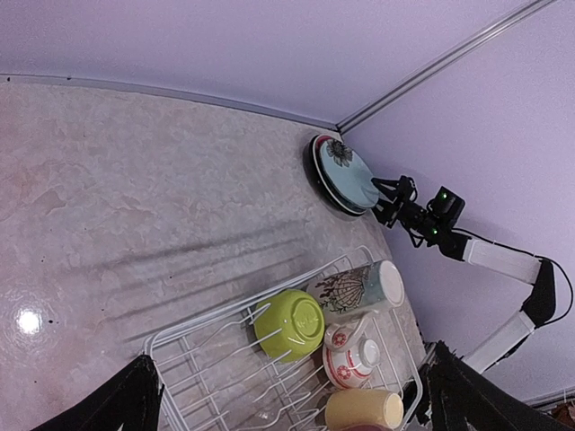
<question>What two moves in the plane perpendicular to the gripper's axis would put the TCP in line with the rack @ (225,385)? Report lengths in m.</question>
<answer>Go 0.083 m left and 0.276 m down.</answer>
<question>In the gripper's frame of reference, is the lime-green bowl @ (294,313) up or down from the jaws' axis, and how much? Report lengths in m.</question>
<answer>You'd move 0.211 m down.</answer>
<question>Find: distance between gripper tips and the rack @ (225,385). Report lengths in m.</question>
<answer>0.337 m.</answer>
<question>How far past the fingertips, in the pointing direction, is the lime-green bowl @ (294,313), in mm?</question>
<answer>The lime-green bowl @ (294,313): 250 mm.</answer>
